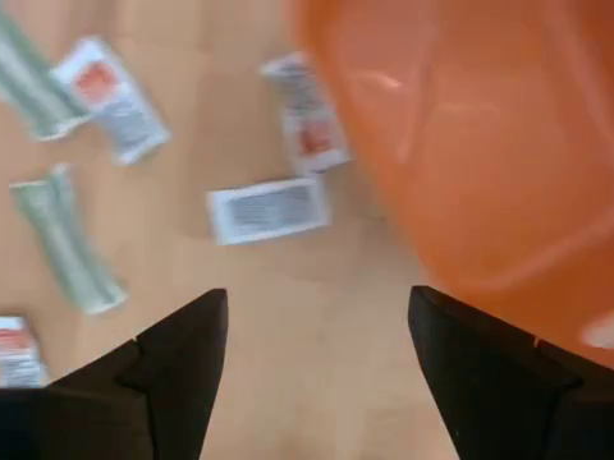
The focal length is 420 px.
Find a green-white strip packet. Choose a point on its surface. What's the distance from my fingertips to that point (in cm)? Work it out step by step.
Where the fingertips would meet: at (316, 302), depth ≈ 10.9 cm
Green-white strip packet: at (46, 197), depth ≈ 22.9 cm
Forward = object depth - fingertip depth = 22.9 - 10.9 = 12.0 cm
Right of the fingertips ≈ -13.8 cm
Down from the fingertips ≈ -3.8 cm
Total distance = sqrt(forward^2 + right^2 + down^2) = sqrt(12.0^2 + (-13.8)^2 + (-3.8)^2) = 18.7 cm
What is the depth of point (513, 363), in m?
0.065
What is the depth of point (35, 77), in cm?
21.3
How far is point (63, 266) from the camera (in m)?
0.238
